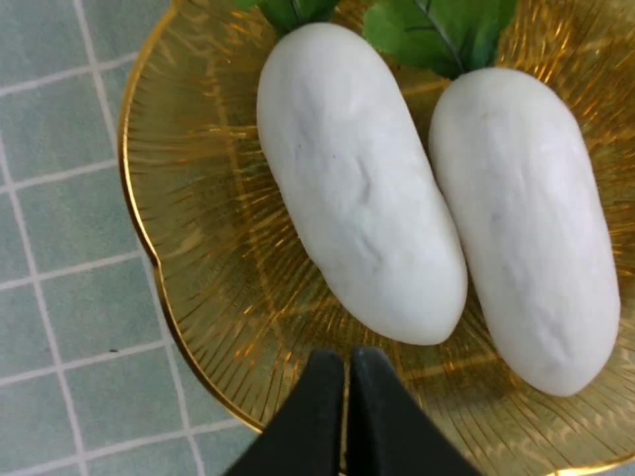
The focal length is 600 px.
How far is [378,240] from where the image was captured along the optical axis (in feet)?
0.654

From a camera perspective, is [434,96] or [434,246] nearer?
[434,246]

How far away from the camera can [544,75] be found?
0.812ft

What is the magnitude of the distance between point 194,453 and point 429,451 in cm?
20.2

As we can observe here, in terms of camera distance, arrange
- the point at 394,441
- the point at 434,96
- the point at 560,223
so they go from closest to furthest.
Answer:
the point at 394,441 → the point at 560,223 → the point at 434,96

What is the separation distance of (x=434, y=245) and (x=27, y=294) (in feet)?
0.570

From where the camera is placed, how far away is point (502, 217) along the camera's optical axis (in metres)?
0.201

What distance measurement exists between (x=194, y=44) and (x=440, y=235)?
4.51 inches

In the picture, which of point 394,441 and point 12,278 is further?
point 12,278

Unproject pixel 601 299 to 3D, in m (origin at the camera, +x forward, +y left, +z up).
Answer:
(0.205, -0.098, -0.021)

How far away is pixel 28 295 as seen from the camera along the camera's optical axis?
0.258 m

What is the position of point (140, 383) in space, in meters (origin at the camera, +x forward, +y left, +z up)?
(0.258, 0.076, -0.062)

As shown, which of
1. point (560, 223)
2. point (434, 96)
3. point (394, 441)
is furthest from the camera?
point (434, 96)

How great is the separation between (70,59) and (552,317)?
21.6 cm

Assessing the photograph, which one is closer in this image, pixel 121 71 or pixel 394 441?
pixel 394 441

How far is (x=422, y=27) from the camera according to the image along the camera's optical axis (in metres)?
0.214

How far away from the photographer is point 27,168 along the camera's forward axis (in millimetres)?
257

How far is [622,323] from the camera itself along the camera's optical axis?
247 millimetres

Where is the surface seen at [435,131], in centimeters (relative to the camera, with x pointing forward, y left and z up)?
(20.9, -4.1, 3.7)

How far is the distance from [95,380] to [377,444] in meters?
0.208

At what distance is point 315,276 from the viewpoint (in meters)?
0.254

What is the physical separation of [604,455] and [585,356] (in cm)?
4.5

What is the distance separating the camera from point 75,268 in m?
0.258
